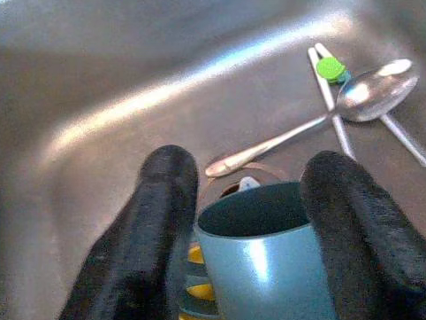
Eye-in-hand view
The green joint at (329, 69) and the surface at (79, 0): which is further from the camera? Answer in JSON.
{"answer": "green joint at (329, 69)"}

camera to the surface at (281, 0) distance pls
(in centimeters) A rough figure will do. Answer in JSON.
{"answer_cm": 29}

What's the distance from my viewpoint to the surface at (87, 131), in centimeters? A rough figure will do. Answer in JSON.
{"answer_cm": 32}

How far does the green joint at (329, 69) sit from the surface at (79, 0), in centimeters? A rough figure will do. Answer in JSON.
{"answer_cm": 21}

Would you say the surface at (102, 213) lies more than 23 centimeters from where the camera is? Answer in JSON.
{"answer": true}

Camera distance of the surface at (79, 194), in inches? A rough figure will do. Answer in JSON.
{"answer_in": 12}

